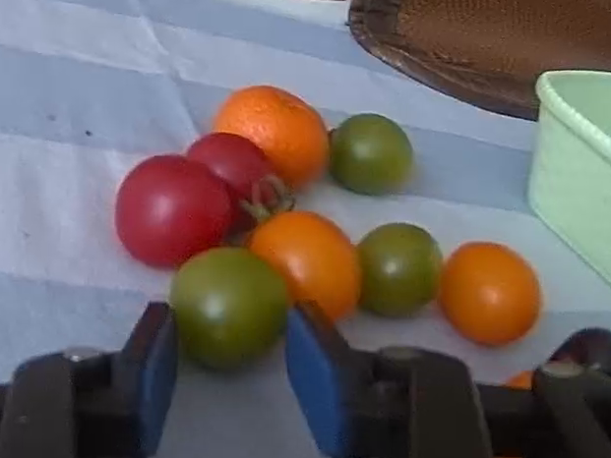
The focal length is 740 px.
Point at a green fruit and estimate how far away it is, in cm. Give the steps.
Pixel: (226, 297)
Edge pixels: (216, 248), (246, 363)
Size in the image = sqrt((246 - 216)^2 + (363 - 248)^2) = 119 px
Actual size ≈ 2.6 cm
Distance = focal length * actual size / size in the image = 740 * 2.6 / 119 = 16.2 cm
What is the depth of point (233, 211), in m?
0.20
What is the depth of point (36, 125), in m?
0.23
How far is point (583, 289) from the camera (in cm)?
26.9
